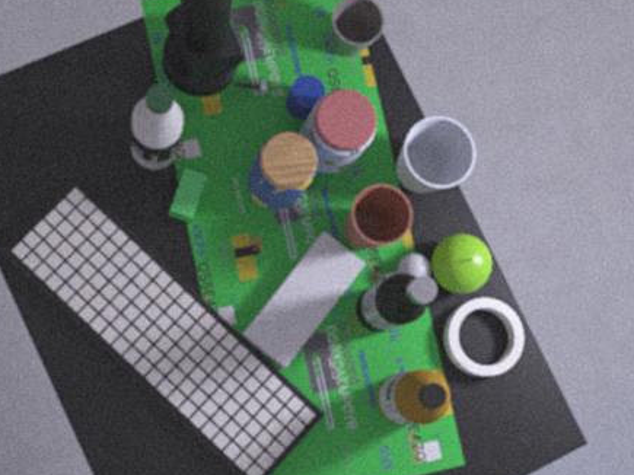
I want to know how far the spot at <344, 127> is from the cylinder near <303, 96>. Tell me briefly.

That's roughly 0.10 m.

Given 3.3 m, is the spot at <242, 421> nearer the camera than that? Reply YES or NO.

YES

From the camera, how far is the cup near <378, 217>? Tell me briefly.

Approximately 1.49 m.

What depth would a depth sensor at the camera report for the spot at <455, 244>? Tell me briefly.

Depth: 1.44 m.

